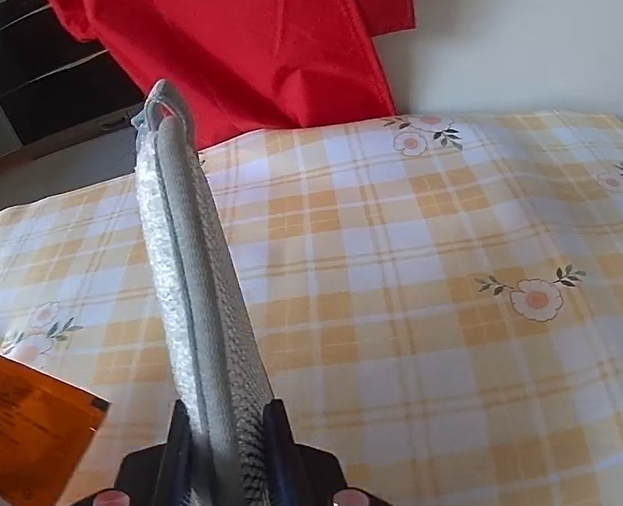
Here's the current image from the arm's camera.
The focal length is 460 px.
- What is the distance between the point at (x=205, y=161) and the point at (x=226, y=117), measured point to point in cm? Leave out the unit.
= 4.4
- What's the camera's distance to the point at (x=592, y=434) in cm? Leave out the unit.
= 17.4
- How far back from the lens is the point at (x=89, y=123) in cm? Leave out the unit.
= 178.1
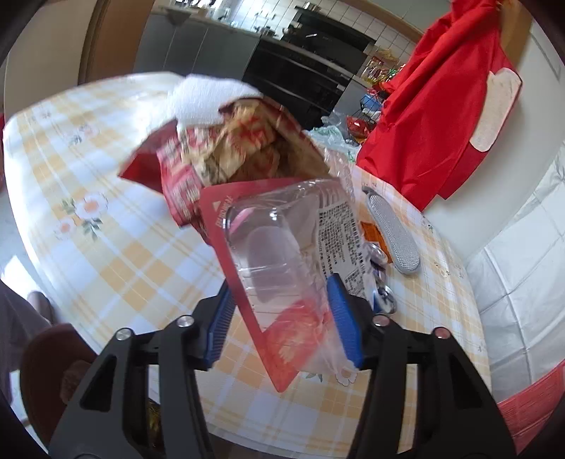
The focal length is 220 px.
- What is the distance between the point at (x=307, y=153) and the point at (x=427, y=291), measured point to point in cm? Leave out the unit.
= 32.3
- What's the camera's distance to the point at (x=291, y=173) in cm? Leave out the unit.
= 18.0
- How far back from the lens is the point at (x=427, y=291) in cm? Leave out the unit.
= 31.2
